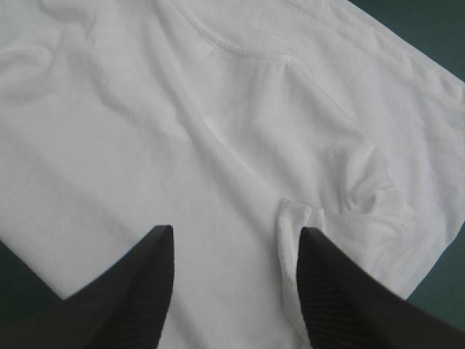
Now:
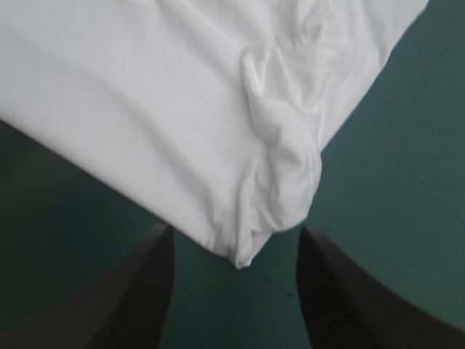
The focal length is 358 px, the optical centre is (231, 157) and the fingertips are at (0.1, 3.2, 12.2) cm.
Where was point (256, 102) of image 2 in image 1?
[290, 287]
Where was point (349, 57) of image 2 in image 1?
[408, 233]
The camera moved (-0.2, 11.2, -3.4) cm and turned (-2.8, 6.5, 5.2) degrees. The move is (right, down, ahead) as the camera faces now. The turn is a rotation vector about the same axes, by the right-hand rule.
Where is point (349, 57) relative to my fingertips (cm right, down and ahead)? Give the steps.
Same point in image 1: (408, 233)
Lens distortion: small
With the camera's turn undone = (408, 233) rotated by (2.8, -6.5, -5.2) degrees = (364, 198)
Disparity in y = 198 - 57 = 141 px
Pixels from centre = 198 - 157 = 41 px
Depth = (focal length · move down - pixels from centre · move ahead) / disparity = (358 · 11.2 - 41 · (-3.4)) / 141 = (4009.6 - (-139.4)) / 141 = 4149 / 141 = 29.4 cm
Right of the camera = (x - centre x) · depth / focal length = (349 - 231) · 29.4 / 358 = 9.7 cm
Down from the camera = (y - centre y) · depth / focal length = (57 - 157) · 29.4 / 358 = -8.2 cm
Offset = (right, down, depth) - fingertips = (9.7, -8.2, 29.4) - (0.1, 3.2, 12.2) = (9.6, -11.4, 17.2) cm
Between the fingers? no
